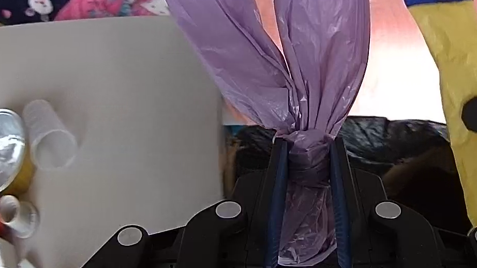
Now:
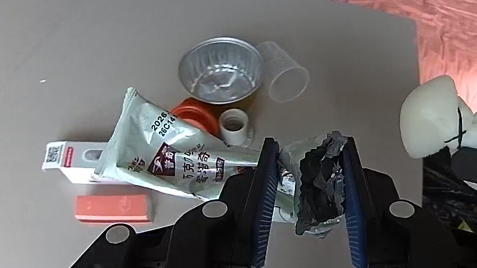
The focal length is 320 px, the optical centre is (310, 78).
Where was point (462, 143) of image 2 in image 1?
moved
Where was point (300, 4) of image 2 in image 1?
[86, 33]
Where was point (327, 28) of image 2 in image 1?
[109, 57]
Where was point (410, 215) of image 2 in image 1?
on the gripper
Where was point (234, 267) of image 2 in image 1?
on the gripper
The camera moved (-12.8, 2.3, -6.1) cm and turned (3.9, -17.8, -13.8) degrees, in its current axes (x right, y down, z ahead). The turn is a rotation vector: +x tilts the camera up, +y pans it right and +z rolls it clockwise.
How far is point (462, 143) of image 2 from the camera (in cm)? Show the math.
Match in image 1: it moved, so can't triangulate
Depth by eye ≈ 14.8 cm
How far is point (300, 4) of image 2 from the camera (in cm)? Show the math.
Match in image 1: (86, 33)
Lens distortion: too large to triangulate
Depth by eye ≈ 43.2 cm
